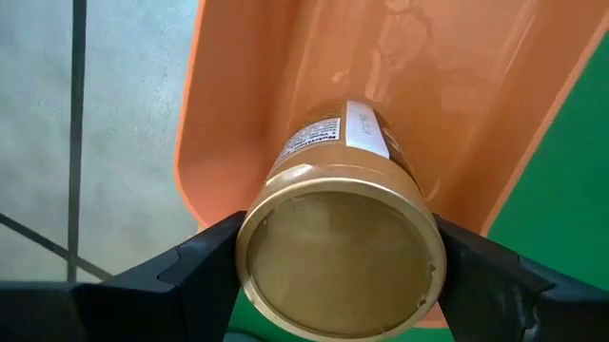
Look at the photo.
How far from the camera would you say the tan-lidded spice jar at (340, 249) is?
87 mm
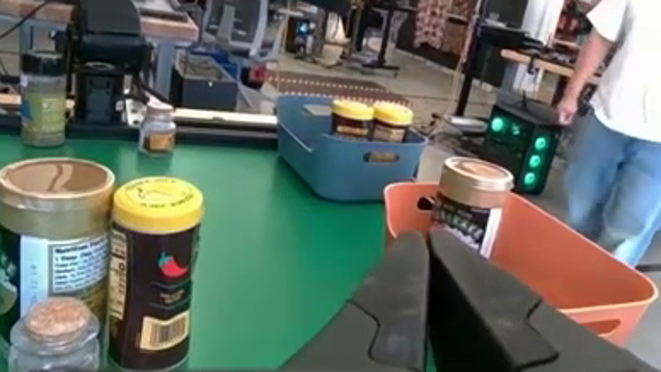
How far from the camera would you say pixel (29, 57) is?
657 mm
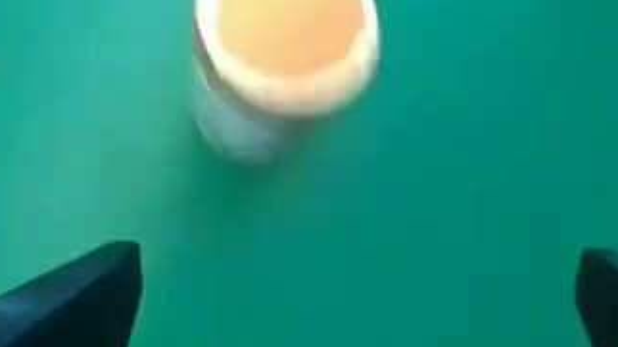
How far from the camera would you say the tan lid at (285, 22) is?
207 mm
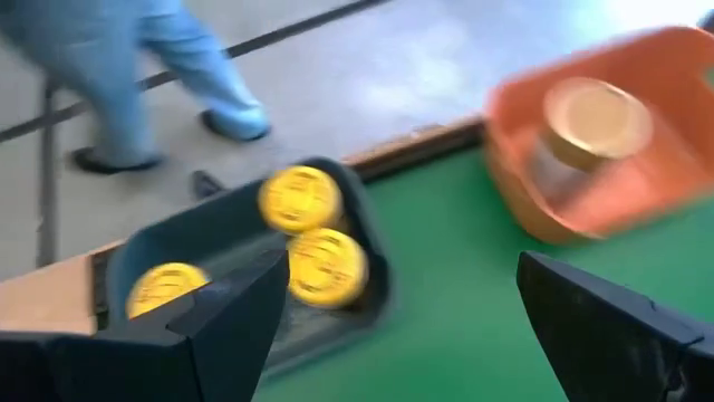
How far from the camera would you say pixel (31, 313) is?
353 mm
